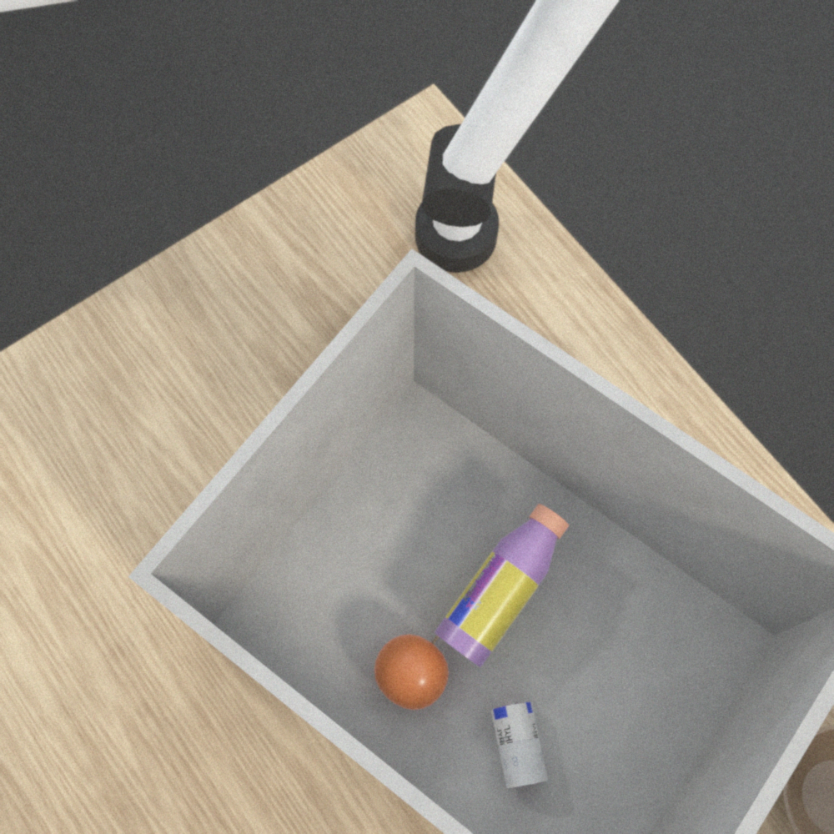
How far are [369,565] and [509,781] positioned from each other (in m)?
0.21

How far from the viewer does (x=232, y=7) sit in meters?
2.26

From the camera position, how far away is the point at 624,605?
0.88 meters

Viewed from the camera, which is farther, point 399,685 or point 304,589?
point 304,589

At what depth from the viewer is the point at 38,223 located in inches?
81.56

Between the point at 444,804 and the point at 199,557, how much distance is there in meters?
0.29

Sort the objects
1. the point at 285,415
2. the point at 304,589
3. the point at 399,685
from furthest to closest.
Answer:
the point at 304,589 > the point at 399,685 > the point at 285,415

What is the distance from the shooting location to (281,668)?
85.9 cm

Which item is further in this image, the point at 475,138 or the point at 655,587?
the point at 655,587

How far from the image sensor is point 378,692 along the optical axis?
853 mm

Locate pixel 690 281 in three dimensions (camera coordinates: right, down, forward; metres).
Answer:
(0.535, -0.265, 2.035)

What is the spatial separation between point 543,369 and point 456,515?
21.0 centimetres

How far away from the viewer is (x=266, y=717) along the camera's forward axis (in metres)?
0.85

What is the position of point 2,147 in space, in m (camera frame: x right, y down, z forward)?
(-0.852, -0.554, 2.133)

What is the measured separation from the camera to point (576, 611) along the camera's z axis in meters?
0.88

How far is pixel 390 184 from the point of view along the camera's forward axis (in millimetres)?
1024

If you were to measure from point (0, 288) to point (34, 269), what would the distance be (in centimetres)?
7.3
